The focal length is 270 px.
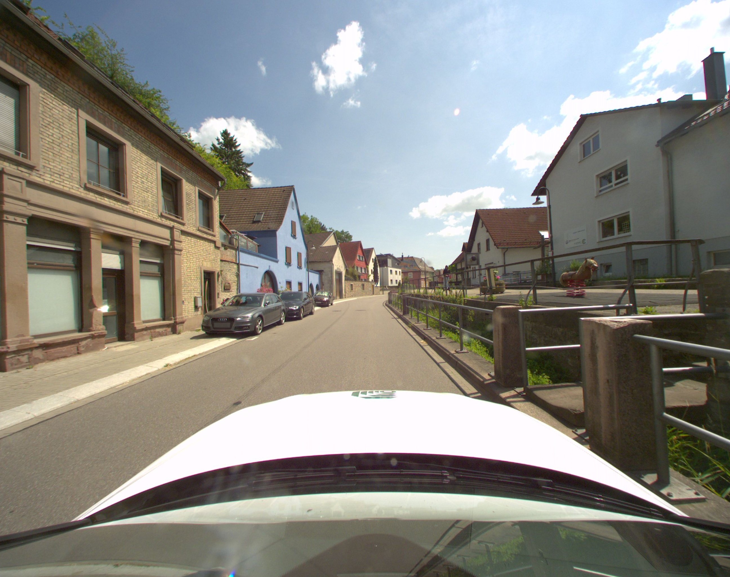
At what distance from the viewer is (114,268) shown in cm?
807

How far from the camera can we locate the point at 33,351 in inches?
223

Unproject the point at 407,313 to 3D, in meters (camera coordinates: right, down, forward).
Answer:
(1.98, 1.39, 14.61)

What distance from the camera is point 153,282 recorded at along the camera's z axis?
382 inches

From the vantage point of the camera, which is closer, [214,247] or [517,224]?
[214,247]

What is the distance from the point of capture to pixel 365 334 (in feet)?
30.4

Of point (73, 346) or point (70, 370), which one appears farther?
point (73, 346)

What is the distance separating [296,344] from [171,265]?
6.18 metres

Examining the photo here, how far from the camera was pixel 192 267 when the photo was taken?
1122 cm

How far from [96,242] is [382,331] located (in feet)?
28.3

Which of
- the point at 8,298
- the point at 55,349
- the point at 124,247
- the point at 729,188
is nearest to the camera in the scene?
the point at 8,298

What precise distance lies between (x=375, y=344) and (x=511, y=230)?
26.5 meters

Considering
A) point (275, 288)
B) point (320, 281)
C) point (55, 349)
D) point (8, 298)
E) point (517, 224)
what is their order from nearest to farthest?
point (8, 298) → point (55, 349) → point (275, 288) → point (517, 224) → point (320, 281)

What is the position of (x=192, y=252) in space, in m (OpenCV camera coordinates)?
(-7.30, -1.41, 11.23)

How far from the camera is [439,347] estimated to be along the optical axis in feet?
21.6

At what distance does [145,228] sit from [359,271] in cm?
4899

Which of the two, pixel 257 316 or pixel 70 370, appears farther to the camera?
pixel 257 316

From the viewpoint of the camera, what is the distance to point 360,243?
59.0 meters

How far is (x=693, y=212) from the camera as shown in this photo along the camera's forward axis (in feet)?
38.3

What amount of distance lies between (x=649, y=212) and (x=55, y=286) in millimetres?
22440

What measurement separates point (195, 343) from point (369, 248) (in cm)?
6090

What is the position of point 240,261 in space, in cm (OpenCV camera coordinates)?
(-777, -153, 1644)

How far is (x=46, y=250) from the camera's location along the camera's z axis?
21.0ft
